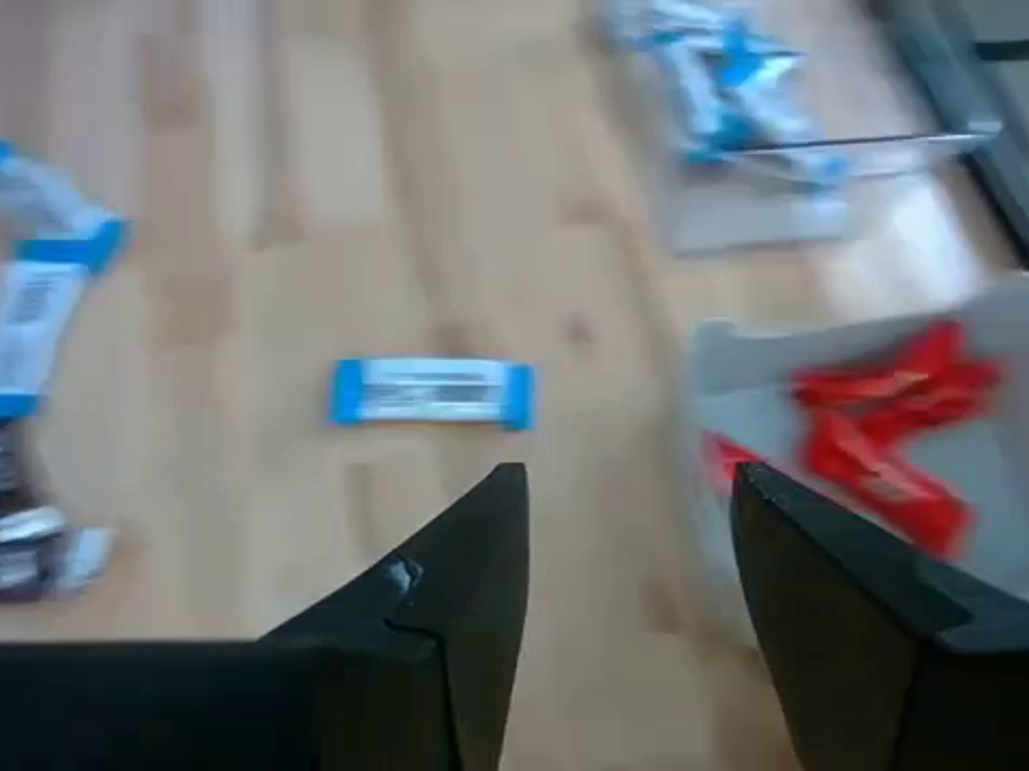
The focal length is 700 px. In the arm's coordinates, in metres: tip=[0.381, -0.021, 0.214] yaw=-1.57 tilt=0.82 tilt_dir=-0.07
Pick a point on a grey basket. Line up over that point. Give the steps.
Grey basket: pixel (929, 463)
Where the gripper would land: (567, 645)
Error right in the picture: about 0.185 m
Error up in the picture: about 0.089 m
Picture right, in the arm's axes = (cos(yaw), sin(yaw)) = (cos(-1.57), sin(-1.57)) = (0.001, -1.000)
Picture up, in the arm's axes = (-sin(yaw), cos(yaw)) = (1.000, 0.001)
Move = error right * picture right + error up * picture up = 0.185 * (0.001, -1.000) + 0.089 * (1.000, 0.001) = (0.089, -0.185) m
Goal = tip + move = (0.381, -0.021) + (0.089, -0.185) = (0.470, -0.206) m
Distance to move = sqrt(0.089^2 + (-0.185)^2) = 0.205 m
Lined up before moving (within 0.02 m)? 0.205 >= 0.02, so no
